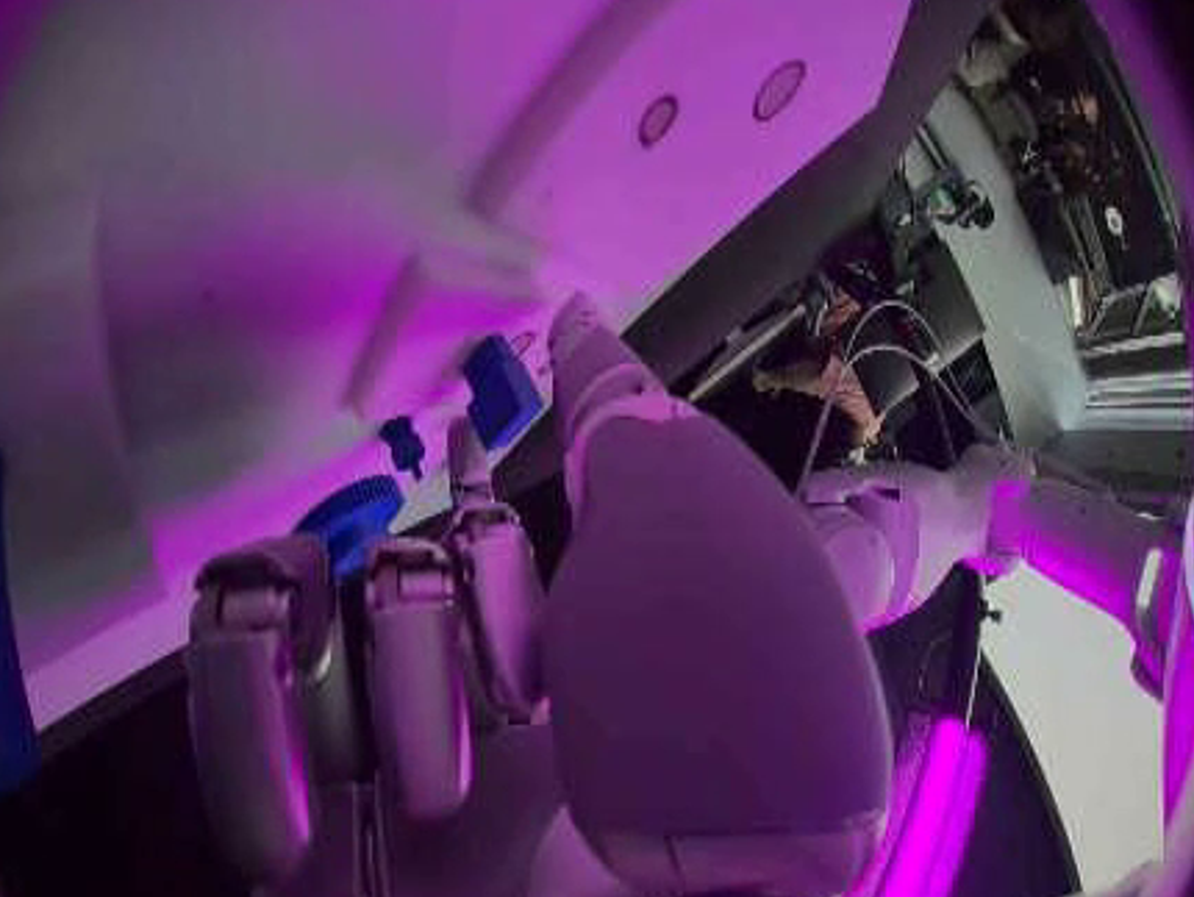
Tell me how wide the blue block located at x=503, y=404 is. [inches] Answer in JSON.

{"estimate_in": 0.9}

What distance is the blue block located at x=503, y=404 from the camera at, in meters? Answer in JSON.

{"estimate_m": 0.114}

